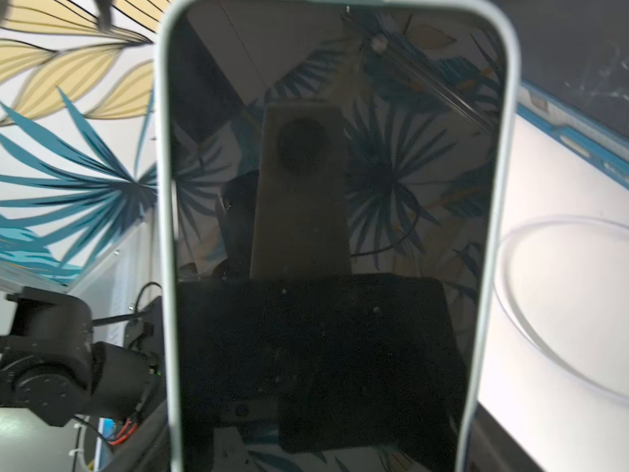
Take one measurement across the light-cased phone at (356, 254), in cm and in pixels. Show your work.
Actual size ≈ 7.2 cm
Opposite edges: (162, 253), (494, 256)
Size in pixels = √((494 - 162)² + (256 - 253)²) = 332 px
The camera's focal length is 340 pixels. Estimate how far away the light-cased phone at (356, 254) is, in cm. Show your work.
Depth = focal length × actual size / size in pixels = 340 × 7.2 / 332 = 7.4 cm
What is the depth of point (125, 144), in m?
0.534
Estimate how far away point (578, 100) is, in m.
0.211
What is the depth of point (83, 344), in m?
0.301
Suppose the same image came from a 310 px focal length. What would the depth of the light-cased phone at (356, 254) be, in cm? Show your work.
Depth = focal length × actual size / size in pixels = 310 × 7.2 / 332 = 6.7 cm
